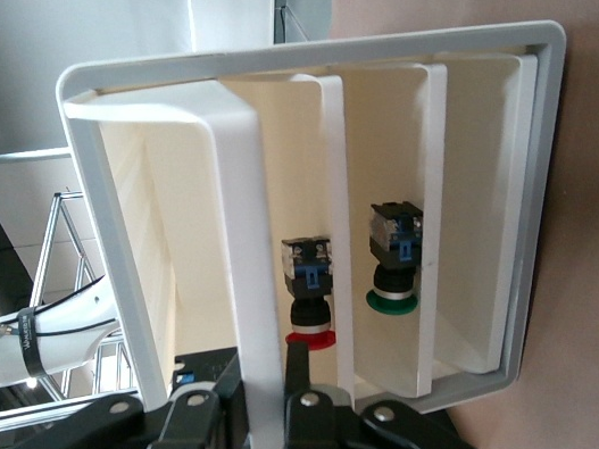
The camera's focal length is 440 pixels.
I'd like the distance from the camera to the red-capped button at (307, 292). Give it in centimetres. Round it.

approx. 31 centimetres

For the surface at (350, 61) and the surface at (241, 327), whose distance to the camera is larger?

the surface at (350, 61)

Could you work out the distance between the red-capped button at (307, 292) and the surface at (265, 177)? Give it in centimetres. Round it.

approx. 20 centimetres

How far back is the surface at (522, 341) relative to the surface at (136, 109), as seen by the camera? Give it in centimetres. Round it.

approx. 21 centimetres

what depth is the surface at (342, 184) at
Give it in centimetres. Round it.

approx. 26 centimetres

